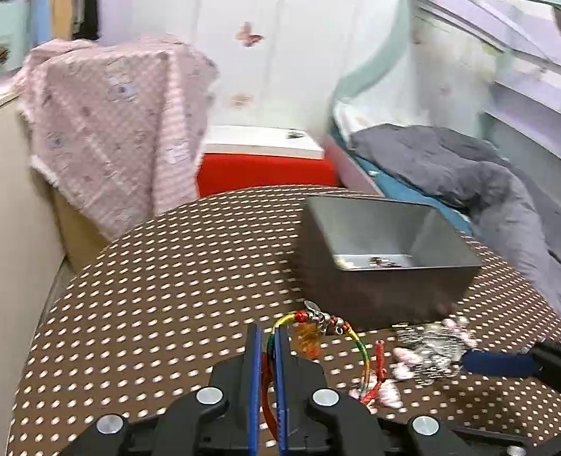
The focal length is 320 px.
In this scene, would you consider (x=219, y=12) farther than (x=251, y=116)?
No

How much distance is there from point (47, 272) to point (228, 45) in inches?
50.30

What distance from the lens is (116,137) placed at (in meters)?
0.829

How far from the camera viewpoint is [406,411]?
184 millimetres

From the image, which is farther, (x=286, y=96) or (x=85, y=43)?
(x=286, y=96)

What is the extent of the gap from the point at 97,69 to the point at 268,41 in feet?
3.129

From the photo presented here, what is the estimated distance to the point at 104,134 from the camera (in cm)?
81.8

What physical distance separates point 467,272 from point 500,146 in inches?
83.84

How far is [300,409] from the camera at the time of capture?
7.3 centimetres

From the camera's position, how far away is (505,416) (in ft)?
0.592

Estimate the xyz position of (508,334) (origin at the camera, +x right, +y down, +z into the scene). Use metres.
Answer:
(0.239, 0.104, 0.260)

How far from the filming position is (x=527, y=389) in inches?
7.98

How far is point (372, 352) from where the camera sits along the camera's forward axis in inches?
8.88

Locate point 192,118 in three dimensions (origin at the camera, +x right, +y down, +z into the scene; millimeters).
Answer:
(-342, -439, 1193)

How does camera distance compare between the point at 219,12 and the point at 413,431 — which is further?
the point at 219,12

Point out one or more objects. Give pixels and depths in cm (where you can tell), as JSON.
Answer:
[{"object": "multicoloured cord bracelet", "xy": [362, 358]}, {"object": "red box", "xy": [266, 168], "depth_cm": 143.4}, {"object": "dotted table", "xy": [162, 298], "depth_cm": 23.4}, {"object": "grey metal box", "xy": [391, 256], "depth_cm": 32.5}, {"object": "grey duvet", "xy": [500, 194], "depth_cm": 93.5}]

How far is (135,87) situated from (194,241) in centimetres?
70.1

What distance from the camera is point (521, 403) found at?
0.190m
